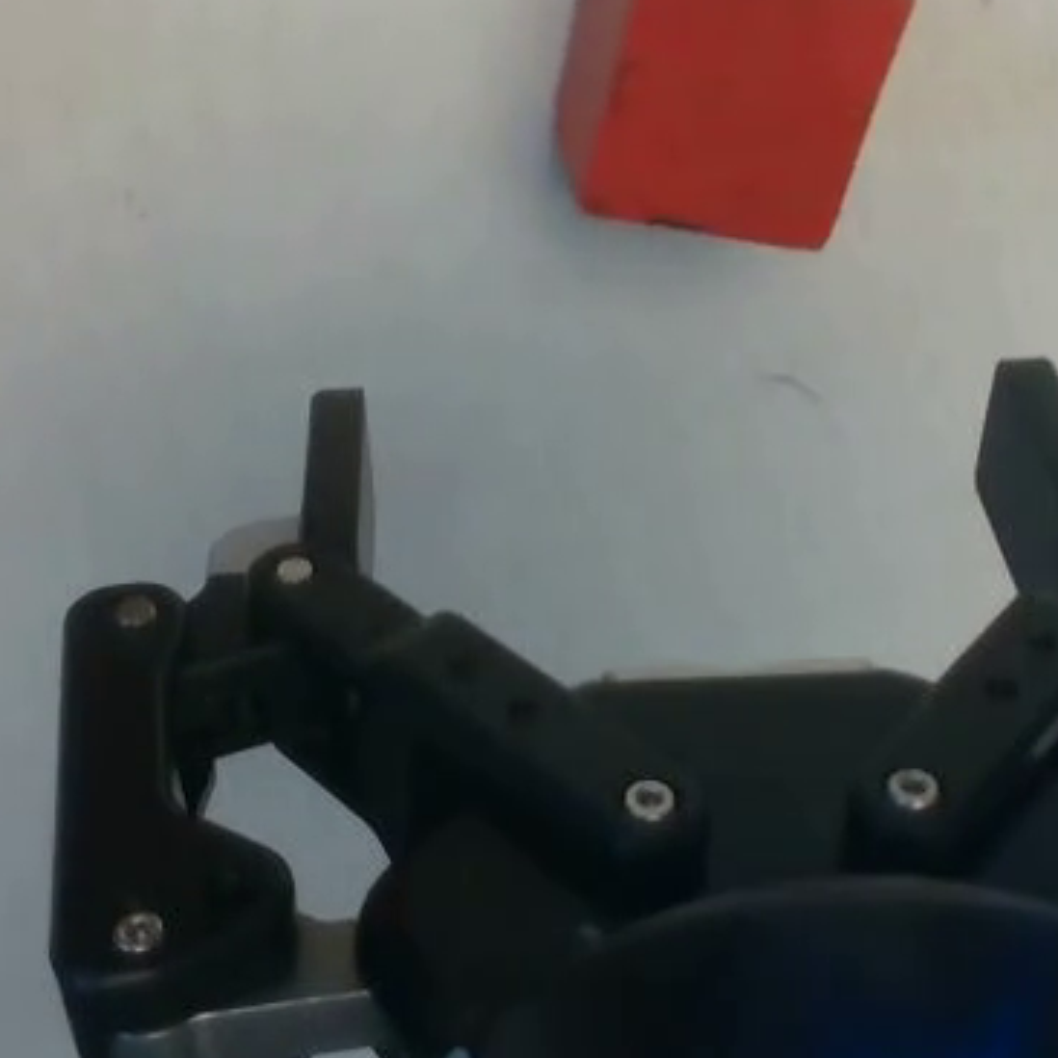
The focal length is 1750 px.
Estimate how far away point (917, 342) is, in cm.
40.1
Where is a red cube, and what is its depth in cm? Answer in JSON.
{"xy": [732, 59], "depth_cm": 30.6}
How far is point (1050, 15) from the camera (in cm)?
35.9
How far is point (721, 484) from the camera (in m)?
0.419
